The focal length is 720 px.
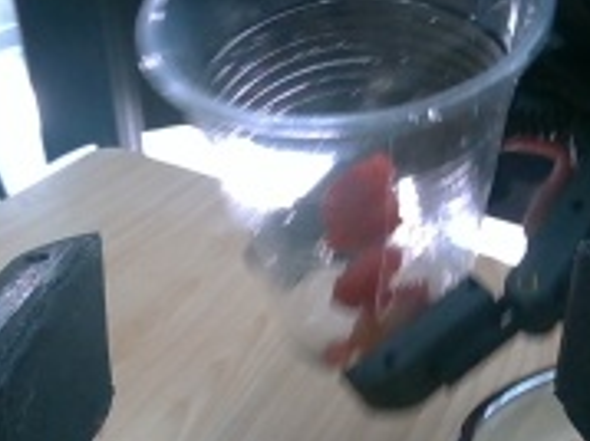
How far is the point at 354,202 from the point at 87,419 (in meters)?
0.078

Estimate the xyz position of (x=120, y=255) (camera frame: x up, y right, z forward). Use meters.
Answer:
(-0.025, -0.122, 0.495)

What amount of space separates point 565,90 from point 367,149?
0.090 m

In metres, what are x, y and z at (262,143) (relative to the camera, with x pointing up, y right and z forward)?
(0.015, -0.006, 0.138)

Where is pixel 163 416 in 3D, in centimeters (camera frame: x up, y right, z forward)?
(-10.4, -7.0, 37.0)

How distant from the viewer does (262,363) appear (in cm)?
40.7

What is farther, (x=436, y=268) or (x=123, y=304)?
(x=123, y=304)

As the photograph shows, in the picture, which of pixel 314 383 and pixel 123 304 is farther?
pixel 123 304

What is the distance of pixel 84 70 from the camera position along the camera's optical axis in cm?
145.4

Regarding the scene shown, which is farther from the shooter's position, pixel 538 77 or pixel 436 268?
pixel 538 77

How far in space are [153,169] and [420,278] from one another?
0.464 m

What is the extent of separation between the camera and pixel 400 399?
17.0 cm

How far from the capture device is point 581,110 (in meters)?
0.197

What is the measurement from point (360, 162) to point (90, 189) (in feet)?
1.530

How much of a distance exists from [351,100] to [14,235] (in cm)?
40.4

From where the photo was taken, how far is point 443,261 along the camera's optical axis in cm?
16.7

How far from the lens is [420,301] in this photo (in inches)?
6.71

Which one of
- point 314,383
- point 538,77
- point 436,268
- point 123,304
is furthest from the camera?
point 123,304

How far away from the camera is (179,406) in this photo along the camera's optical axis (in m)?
0.376

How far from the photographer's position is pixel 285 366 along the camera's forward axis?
40.6cm

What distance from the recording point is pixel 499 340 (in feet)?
0.575

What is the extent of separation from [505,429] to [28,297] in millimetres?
169

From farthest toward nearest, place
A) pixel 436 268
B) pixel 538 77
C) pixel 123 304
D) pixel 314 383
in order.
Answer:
pixel 123 304
pixel 314 383
pixel 538 77
pixel 436 268
